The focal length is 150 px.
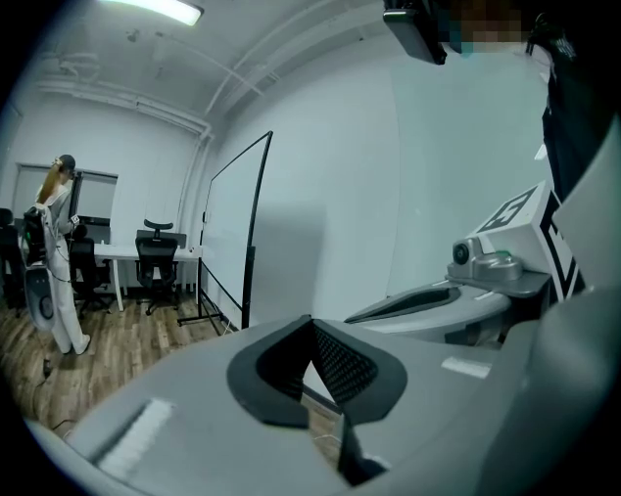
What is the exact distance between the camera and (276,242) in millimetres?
1159

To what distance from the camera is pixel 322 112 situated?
949mm

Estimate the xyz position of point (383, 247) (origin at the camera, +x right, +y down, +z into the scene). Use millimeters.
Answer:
(371, -5, 708)

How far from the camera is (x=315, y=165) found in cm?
96.9

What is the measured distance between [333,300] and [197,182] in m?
2.853

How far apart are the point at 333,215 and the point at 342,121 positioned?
709 millimetres

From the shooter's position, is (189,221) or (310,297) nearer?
(310,297)

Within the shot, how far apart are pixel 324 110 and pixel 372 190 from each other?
85.8 cm

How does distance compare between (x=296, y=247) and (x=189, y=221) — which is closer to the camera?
(x=296, y=247)

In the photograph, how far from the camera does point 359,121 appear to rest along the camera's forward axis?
0.780m

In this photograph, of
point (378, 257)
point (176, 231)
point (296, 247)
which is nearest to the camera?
point (378, 257)

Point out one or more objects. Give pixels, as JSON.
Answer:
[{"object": "whiteboard", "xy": [232, 232]}]

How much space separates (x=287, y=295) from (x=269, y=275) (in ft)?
0.801

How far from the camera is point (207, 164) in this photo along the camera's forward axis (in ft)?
7.038

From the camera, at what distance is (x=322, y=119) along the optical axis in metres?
0.949

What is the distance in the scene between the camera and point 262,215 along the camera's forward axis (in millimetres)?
1281

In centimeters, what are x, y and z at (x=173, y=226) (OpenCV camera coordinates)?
(-230.7, -36.4, 197.1)

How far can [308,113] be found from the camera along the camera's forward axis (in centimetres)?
103.5
